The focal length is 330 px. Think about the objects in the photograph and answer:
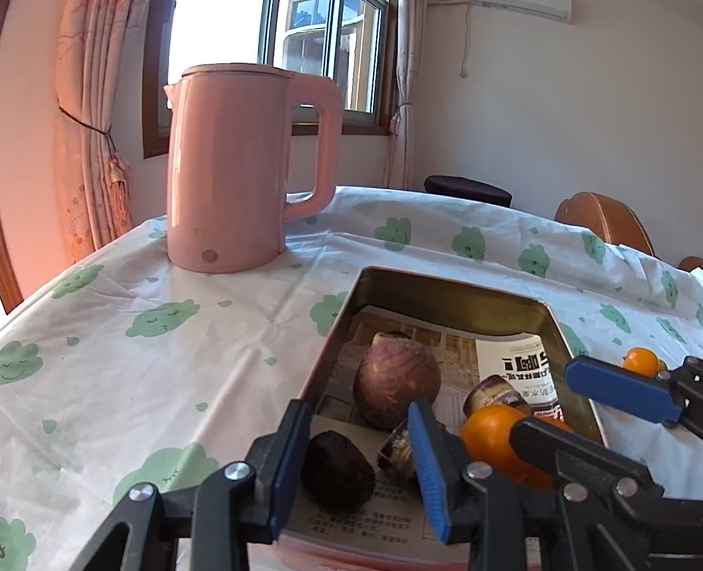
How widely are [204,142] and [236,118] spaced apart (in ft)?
0.12

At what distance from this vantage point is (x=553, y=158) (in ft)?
6.50

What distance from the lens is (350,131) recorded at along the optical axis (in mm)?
1801

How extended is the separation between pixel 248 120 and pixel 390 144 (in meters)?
2.16

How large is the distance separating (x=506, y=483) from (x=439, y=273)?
283 mm

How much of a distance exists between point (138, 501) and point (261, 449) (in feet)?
0.13

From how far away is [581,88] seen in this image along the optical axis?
5.368 feet

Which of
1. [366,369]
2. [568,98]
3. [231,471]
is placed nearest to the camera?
[231,471]

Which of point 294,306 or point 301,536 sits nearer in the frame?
point 301,536

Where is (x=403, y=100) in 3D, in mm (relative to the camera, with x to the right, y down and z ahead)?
(356, -1322, 2040)

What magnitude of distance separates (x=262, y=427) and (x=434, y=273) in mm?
238

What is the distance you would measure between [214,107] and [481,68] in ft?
8.24

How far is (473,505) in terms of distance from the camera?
6.1 centimetres

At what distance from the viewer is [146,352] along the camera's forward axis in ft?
0.67

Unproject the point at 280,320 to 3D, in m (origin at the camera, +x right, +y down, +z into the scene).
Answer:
(-0.056, 0.027, 0.252)

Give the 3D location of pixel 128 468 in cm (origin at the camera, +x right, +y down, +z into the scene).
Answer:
(-12.0, 9.2, 12.4)

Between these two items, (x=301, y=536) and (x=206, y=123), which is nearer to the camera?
(x=301, y=536)

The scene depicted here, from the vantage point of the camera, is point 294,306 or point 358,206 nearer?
point 294,306

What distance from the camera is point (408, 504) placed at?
127 mm

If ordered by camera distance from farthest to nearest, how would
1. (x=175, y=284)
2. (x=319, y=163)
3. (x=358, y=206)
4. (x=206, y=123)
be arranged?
(x=358, y=206), (x=319, y=163), (x=175, y=284), (x=206, y=123)

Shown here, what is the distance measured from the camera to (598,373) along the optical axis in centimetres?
10.4

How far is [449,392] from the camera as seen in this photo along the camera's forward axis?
0.647 feet

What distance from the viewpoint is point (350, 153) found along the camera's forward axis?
6.111 ft
